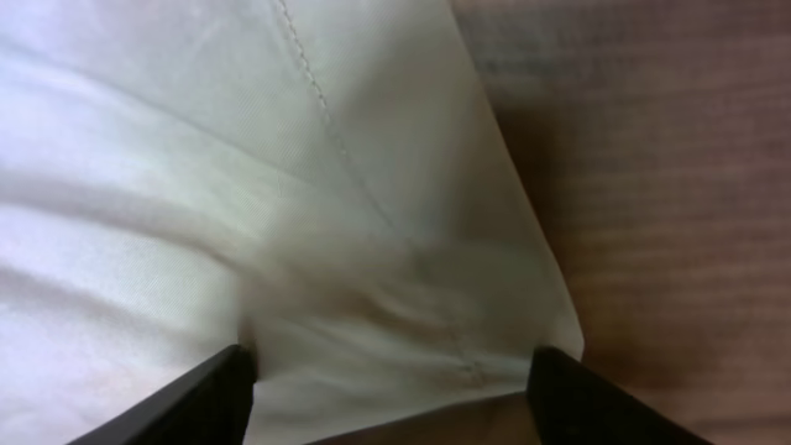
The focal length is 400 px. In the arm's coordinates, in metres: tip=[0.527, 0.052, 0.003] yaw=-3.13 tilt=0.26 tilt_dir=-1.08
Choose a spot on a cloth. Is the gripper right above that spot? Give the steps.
Cloth: at (256, 168)
Where the gripper would land: (394, 353)
Offset right in the picture ≈ -0.033 m
Offset up in the picture ≈ 0.046 m
Picture right, in the arm's axes = (cos(yaw), sin(yaw)) = (cos(-3.13), sin(-3.13)) = (-1.000, -0.012)
Picture up, in the arm's axes = (-sin(yaw), cos(yaw)) = (0.012, -1.000)
Move = offset right * picture right + offset up * picture up = -0.033 * (-1.000, -0.012) + 0.046 * (0.012, -1.000) = (0.034, -0.046) m
New position = tip + move = (0.527, 0.052) + (0.034, -0.046) = (0.561, 0.006) m
Length of the move = sqrt(0.034^2 + (-0.046)^2) = 0.057 m
Lined up (within 0.02 m)? 0.057 >= 0.02, so no
